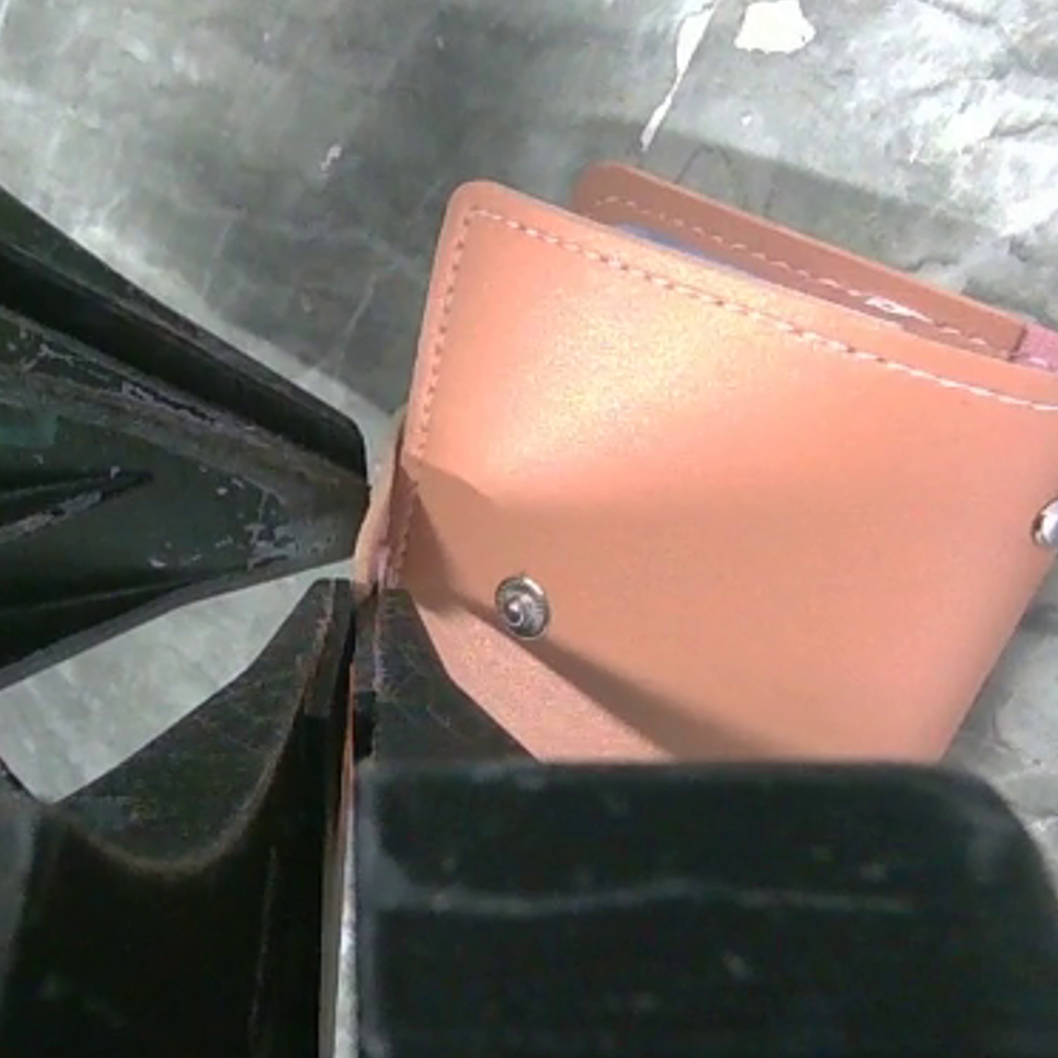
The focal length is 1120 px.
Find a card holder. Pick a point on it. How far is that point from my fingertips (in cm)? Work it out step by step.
Where the fingertips would meet: pixel (382, 596), depth ≈ 14.9 cm
Card holder: pixel (735, 490), depth ≈ 12.9 cm
Forward = object depth - fingertip depth = 12.9 - 14.9 = -2.0 cm
Right of the fingertips ≈ 4.1 cm
Down from the fingertips ≈ -1.4 cm
Total distance = sqrt(forward^2 + right^2 + down^2) = sqrt((-2.0)^2 + 4.1^2 + (-1.4)^2) = 4.8 cm
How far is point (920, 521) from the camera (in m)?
0.120
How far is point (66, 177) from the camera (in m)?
0.225
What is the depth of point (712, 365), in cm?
12.6
